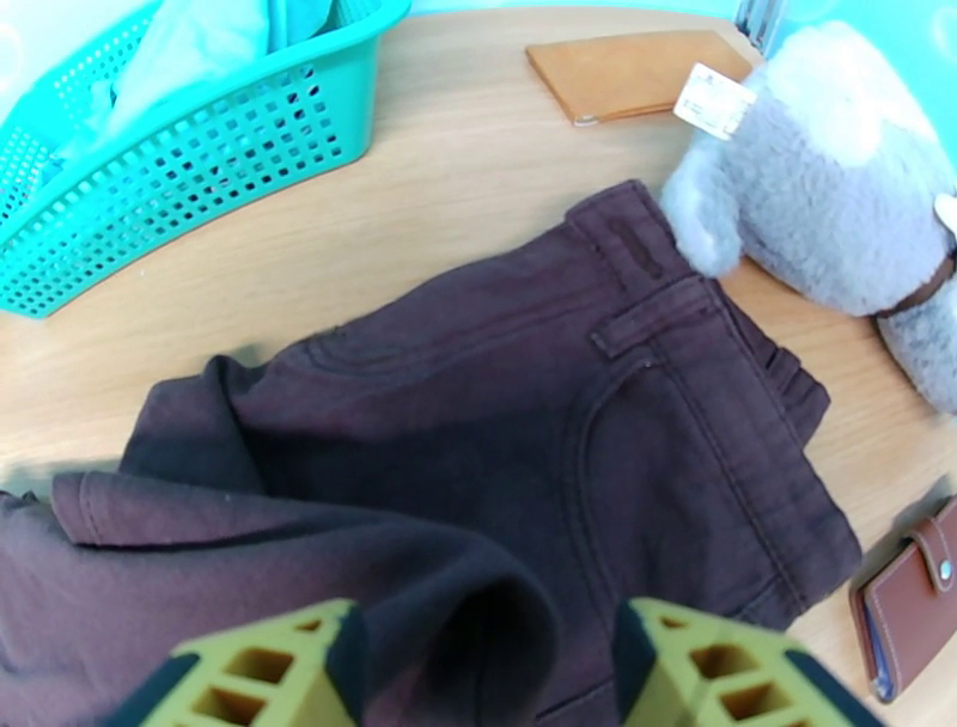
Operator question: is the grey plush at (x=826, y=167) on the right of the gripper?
yes
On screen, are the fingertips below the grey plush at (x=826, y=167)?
yes
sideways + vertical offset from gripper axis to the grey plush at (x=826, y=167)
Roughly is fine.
right 13 cm / up 9 cm
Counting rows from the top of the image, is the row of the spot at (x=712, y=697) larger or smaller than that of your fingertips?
larger
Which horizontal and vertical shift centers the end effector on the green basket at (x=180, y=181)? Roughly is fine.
left 16 cm / up 8 cm
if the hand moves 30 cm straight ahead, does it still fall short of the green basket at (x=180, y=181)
no
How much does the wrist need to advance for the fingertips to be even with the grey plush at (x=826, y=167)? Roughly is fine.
11 cm
